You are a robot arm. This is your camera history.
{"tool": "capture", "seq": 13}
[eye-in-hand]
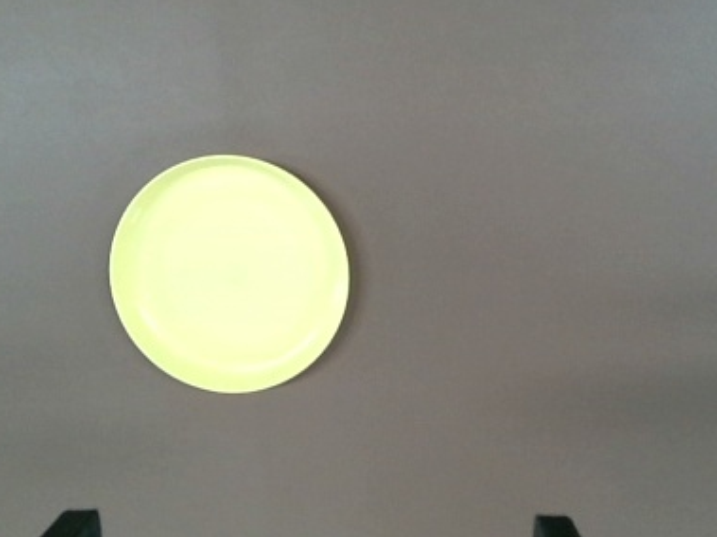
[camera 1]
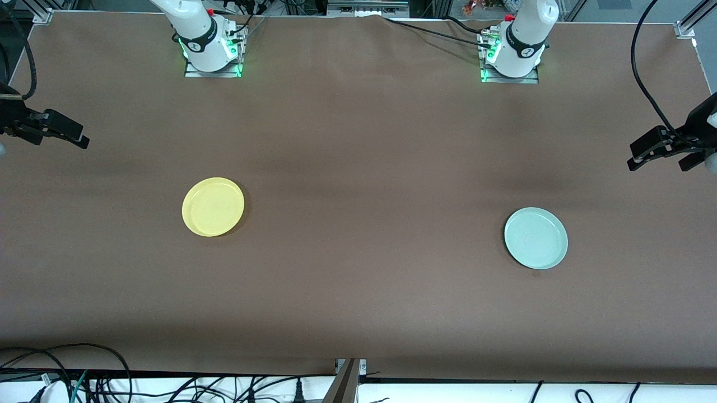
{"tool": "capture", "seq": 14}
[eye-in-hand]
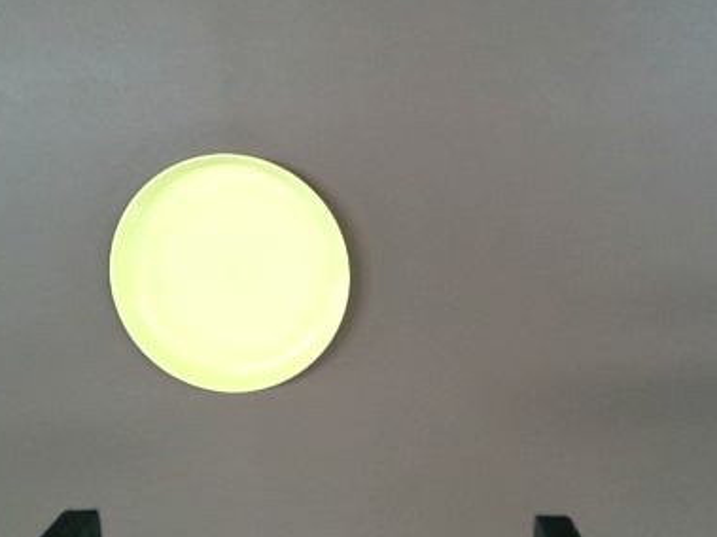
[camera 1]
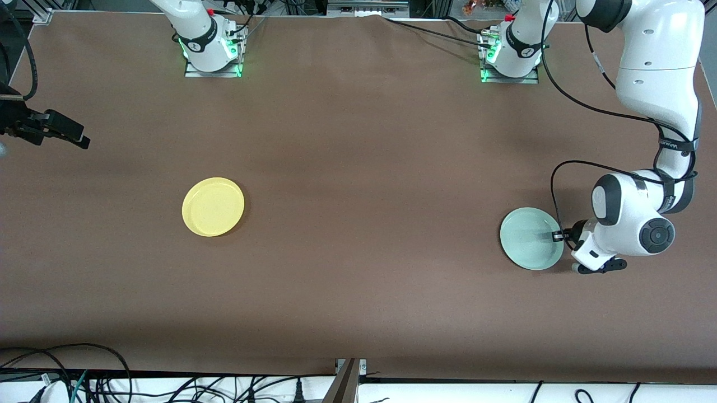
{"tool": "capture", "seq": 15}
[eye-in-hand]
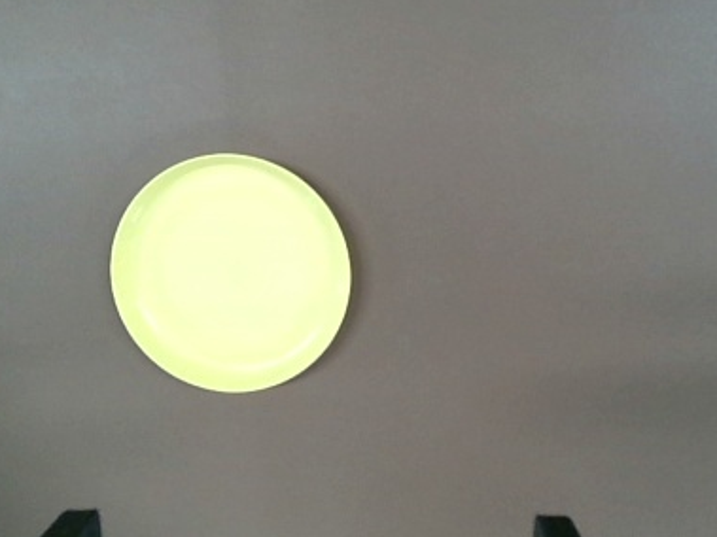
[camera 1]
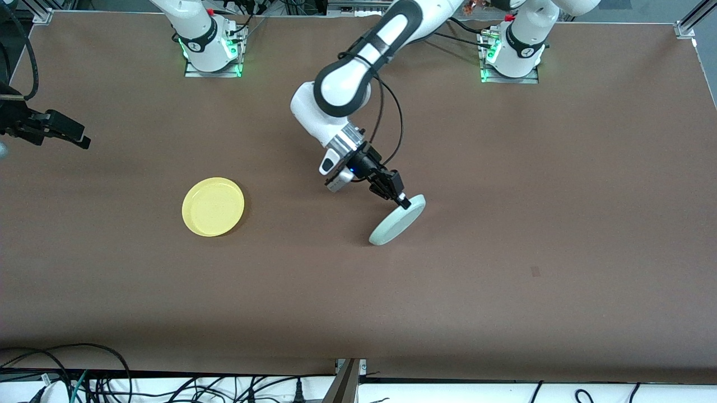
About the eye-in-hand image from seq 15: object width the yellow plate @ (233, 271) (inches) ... 7.3
